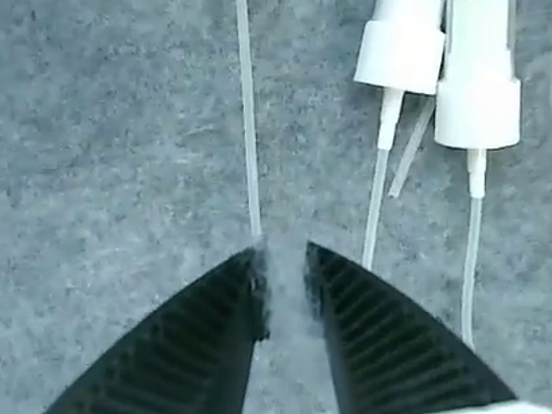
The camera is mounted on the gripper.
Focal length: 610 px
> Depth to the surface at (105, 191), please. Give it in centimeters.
Close to 20.2 cm.
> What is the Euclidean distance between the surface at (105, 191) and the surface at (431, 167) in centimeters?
About 10.5 cm.
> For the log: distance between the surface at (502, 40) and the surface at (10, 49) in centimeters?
Estimated: 14.8 cm.
